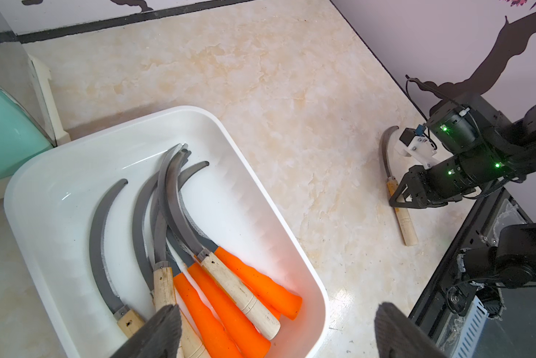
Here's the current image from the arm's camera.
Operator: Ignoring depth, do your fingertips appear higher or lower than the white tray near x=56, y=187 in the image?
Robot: lower
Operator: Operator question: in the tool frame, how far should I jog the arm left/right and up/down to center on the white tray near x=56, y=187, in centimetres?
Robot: left 26.2, down 5.4
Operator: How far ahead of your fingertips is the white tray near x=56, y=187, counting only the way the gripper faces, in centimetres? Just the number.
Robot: 19.6
